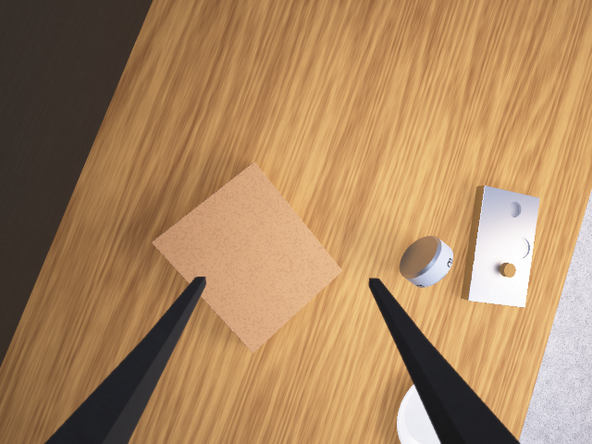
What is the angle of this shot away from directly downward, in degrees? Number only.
13

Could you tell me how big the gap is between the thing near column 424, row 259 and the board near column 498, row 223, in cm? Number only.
8.8

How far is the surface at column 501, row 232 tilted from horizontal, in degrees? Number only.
0

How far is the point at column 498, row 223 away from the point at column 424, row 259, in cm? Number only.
20.3

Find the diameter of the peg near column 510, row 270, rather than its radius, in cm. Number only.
2.7

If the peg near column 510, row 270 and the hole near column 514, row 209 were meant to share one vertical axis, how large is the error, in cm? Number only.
11.5

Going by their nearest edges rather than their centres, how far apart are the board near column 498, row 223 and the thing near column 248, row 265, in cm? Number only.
25.6

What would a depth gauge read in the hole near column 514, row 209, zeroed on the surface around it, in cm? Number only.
0.4

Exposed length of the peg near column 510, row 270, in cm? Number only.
1.0

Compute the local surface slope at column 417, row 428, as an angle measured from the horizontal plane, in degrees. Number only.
0

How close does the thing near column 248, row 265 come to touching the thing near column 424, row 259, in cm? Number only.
10.5

